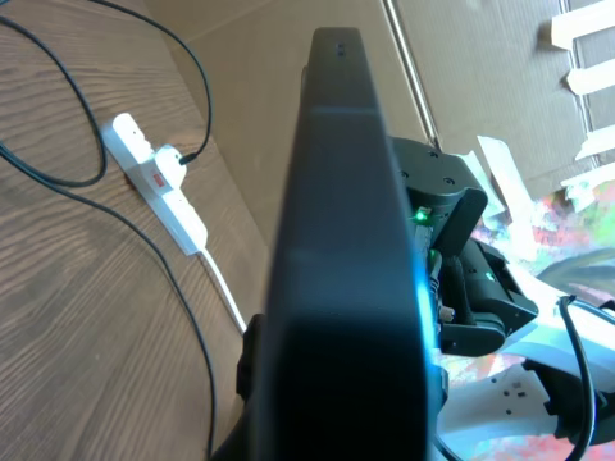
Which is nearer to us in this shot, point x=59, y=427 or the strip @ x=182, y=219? point x=59, y=427
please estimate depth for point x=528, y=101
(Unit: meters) ~0.850 m
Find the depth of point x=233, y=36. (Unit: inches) ~33.5 in
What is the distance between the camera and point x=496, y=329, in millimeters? ~266 mm
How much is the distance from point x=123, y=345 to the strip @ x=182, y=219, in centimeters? ~20.9 cm
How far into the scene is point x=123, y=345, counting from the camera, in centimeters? ~40.3 cm
